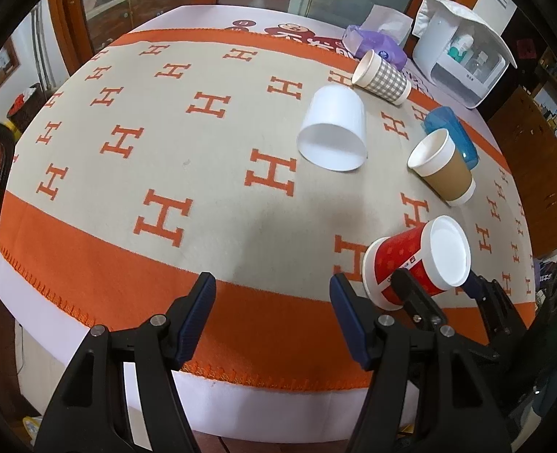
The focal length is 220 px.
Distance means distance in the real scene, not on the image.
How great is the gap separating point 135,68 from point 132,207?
28.0 cm

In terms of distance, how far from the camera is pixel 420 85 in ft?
1.339

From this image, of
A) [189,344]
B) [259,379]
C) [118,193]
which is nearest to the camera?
[189,344]

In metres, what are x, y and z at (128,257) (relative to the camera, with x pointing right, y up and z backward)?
(-0.127, -0.028, -0.157)

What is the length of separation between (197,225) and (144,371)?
14.2 cm

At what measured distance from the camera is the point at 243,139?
0.222m

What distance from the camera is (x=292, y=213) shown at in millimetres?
201

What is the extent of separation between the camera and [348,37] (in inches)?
14.56

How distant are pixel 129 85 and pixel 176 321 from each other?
34.2 cm

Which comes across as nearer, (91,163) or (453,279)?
(453,279)

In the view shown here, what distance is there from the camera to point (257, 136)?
0.226 meters

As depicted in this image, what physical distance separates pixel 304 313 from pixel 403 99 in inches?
14.06

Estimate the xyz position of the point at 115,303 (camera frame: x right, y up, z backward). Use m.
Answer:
(-0.134, -0.066, -0.141)

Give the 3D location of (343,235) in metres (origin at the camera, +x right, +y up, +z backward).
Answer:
(0.061, -0.009, -0.203)

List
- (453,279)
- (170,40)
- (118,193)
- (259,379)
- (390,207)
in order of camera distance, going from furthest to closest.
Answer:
(170,40) > (390,207) > (118,193) > (259,379) > (453,279)

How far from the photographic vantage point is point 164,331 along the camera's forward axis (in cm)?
6.9

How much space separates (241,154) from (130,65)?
1.009 ft

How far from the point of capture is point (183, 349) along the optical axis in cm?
6.8

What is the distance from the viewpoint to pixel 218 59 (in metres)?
0.276

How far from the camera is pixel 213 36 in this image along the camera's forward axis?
313 mm

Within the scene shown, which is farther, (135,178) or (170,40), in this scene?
(170,40)

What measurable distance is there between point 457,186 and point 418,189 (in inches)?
2.20

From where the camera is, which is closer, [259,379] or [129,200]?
[259,379]
